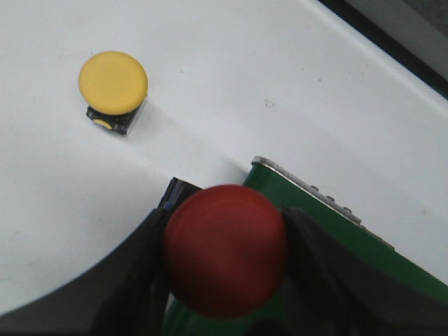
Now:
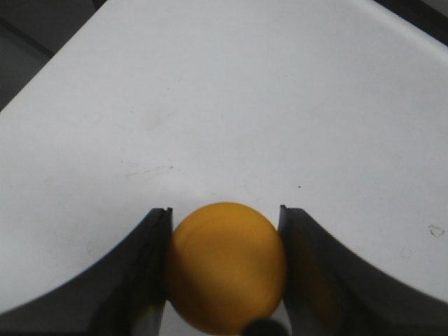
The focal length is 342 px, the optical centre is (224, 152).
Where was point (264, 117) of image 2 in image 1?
[159, 22]
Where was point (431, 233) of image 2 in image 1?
[266, 105]
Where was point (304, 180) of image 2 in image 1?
[184, 66]
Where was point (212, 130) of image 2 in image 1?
[120, 29]
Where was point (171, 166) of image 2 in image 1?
[91, 52]
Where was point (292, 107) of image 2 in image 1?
[180, 16]
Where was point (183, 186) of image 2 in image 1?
hidden
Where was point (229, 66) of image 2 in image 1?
out of view
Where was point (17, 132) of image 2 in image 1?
out of view
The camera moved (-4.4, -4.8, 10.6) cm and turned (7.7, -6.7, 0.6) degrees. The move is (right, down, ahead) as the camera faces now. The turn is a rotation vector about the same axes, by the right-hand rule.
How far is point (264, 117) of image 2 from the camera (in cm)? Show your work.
Match in image 1: (159, 22)
Lens distortion: small
Without the rotation = (159, 22) rotated by (-7.7, 6.7, -0.6) degrees = (200, 74)
Disparity in x = 200 - 264 = -64 px
Pixels from centre = 200 - 224 = -24 px
Depth = (focal length * move right - pixels from centre * move ahead) / disparity = (342 * (-4.4) - (-24) * 10.6) / (-64) = (-1504.8 - (-254.4)) / (-64) = -1250.4 / (-64) = 19.5 cm
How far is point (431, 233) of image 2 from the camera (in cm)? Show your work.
Match in image 1: (266, 105)
Lens distortion: small
Without the rotation = (266, 105) rotated by (-7.7, 6.7, -0.6) degrees = (307, 150)
Disparity in x = 307 - 431 = -124 px
Pixels from centre = 307 - 224 = 83 px
Depth = (focal length * move right - pixels from centre * move ahead) / disparity = (342 * (-4.4) - 83 * 10.6) / (-124) = (-1504.8 - 879.8) / (-124) = -2384.6 / (-124) = 19.2 cm
